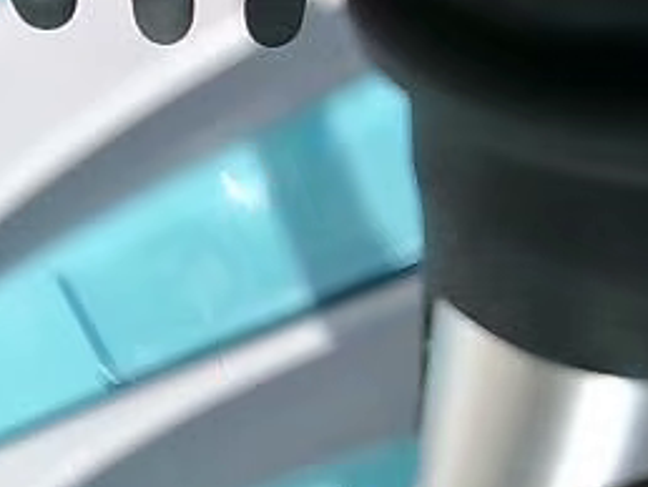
What's the camera's distance to the point at (325, 74), in millimetres? Answer in JSON.
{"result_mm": 152}

Less than 300 millimetres between the lens and the point at (388, 395)? Answer in JSON.
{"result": true}

does the point at (66, 232) sit further than 400 millimetres away from the lens
Answer in JSON.
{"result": false}

What's nearer the camera in this picture, the point at (48, 184) or the point at (398, 382)? Answer in JSON.
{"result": "point at (398, 382)"}

Estimate the distance between the camera and the point at (367, 267). Report lengths in millimetres. Answer in JSON.
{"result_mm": 150}

i need the depth for the point at (383, 159)
Report lengths in millimetres. Answer in JSON.
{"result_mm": 149}

